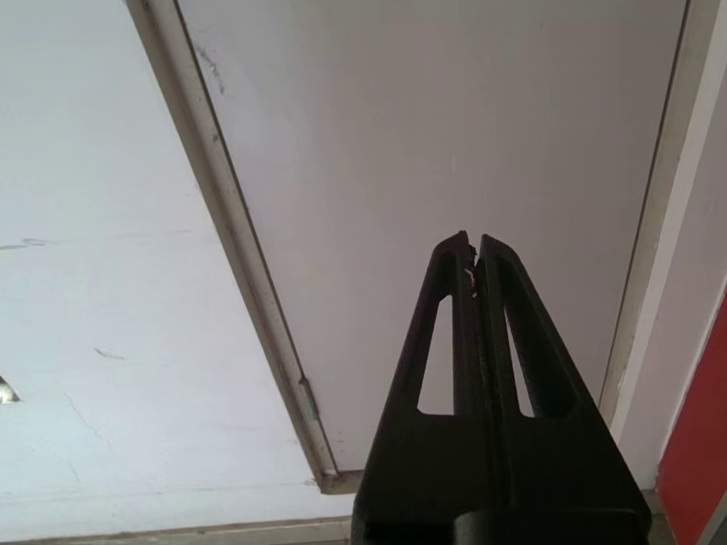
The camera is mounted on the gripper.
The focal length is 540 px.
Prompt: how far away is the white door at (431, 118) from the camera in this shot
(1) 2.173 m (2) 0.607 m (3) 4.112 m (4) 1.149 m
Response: (2)

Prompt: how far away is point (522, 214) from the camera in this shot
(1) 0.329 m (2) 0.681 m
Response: (2)

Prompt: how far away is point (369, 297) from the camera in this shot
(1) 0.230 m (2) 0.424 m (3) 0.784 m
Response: (3)

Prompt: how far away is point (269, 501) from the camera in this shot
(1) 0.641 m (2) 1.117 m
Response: (2)

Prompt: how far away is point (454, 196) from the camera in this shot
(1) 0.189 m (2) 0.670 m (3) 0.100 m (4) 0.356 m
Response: (2)

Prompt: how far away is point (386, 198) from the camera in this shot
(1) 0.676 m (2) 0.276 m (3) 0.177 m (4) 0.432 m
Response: (1)

